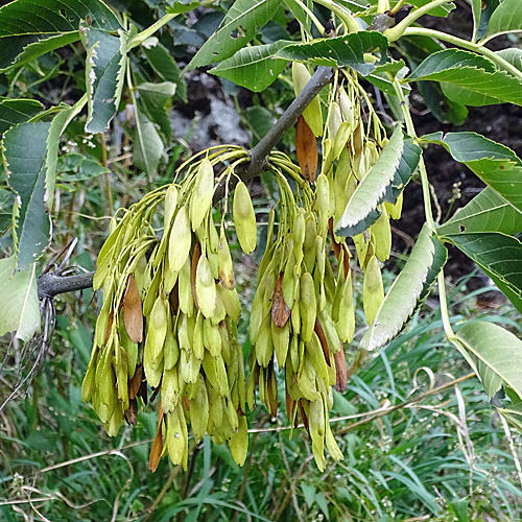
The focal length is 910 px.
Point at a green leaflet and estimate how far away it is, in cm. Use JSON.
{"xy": [34, 180], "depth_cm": 50.5}
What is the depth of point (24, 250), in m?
0.51
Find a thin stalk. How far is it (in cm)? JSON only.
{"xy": [427, 212], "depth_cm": 48.2}
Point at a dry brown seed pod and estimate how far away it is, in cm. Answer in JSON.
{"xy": [157, 445], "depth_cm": 52.3}
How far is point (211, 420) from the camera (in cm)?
51.9
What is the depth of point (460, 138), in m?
0.49
